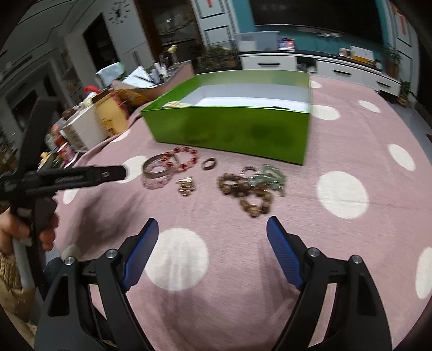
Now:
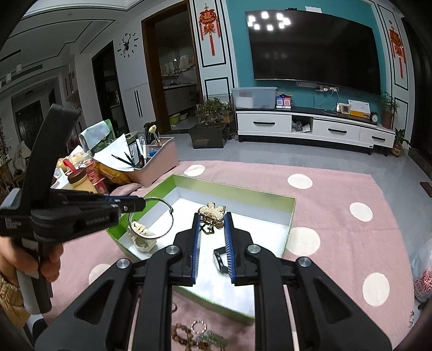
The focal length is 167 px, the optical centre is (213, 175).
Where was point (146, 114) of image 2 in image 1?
hidden
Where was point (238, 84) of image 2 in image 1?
[239, 31]
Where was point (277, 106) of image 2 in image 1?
[280, 48]
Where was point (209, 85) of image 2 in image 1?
[210, 34]
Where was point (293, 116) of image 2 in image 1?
[297, 57]
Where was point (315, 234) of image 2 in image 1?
[334, 109]
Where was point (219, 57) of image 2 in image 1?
[217, 8]
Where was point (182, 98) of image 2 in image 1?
[182, 53]
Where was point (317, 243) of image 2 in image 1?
[337, 114]
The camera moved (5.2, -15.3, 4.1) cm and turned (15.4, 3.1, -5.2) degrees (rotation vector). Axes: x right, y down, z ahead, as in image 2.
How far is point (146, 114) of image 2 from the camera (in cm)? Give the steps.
Match in image 1: hidden, so can't triangulate
Estimated depth ≈ 257.3 cm
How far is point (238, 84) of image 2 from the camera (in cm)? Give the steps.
Match in image 1: (239, 31)
Lens distortion: too large to triangulate
Estimated depth ≈ 182.6 cm
